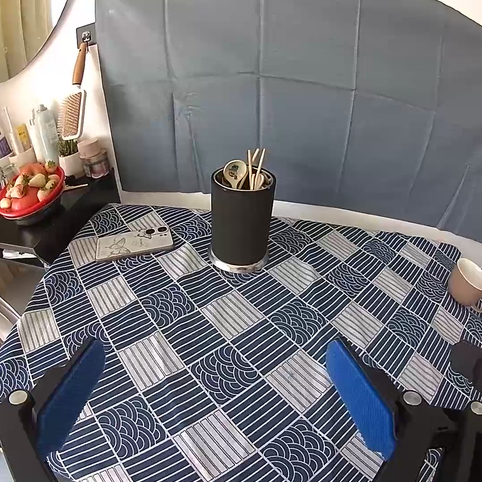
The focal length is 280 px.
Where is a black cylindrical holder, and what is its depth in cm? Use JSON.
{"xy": [241, 212], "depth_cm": 41.9}
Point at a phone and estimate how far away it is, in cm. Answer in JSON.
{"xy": [148, 240], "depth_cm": 54.8}
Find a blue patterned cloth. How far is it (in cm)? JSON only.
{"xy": [215, 412], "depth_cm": 30.9}
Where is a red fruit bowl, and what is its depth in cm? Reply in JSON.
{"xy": [9, 214], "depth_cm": 45.0}
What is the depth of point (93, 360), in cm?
9.8
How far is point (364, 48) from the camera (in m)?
0.37
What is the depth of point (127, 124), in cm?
60.4
